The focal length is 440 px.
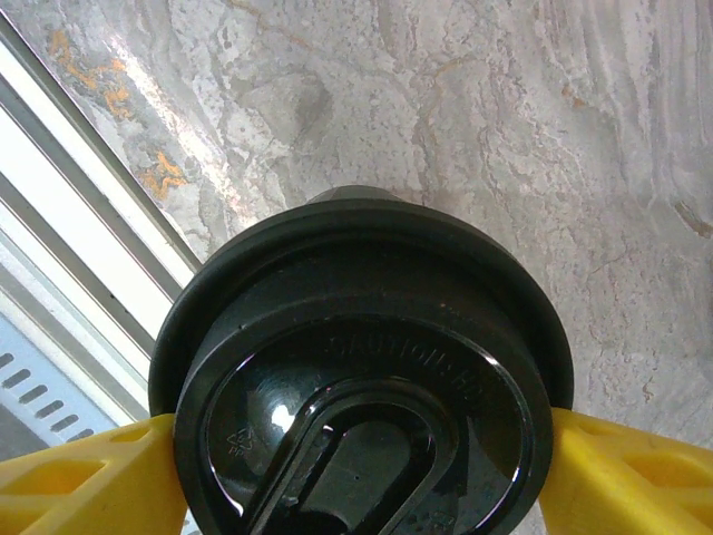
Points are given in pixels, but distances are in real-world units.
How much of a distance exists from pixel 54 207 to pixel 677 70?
263mm

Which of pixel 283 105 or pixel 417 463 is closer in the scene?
pixel 417 463

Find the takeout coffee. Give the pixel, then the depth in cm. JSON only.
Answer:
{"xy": [362, 380], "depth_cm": 7.2}

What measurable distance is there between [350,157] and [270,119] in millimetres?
35

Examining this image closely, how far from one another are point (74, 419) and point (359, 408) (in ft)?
0.716

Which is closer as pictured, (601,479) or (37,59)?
(601,479)

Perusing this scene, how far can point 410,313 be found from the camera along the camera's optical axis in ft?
0.222

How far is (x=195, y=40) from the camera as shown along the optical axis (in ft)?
0.538

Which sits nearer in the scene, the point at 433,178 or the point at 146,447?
the point at 146,447

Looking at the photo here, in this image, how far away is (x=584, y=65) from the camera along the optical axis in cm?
16.9

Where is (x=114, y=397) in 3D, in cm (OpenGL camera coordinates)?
(-12.4, -6.6, -21.9)

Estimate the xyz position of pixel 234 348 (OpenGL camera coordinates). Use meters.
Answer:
(-0.020, -0.013, -0.070)

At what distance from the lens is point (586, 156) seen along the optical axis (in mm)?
181

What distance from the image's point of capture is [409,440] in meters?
0.075

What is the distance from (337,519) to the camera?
80mm

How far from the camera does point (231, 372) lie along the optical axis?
72mm

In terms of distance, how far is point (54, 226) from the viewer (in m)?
0.189

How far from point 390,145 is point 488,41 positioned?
0.175 ft
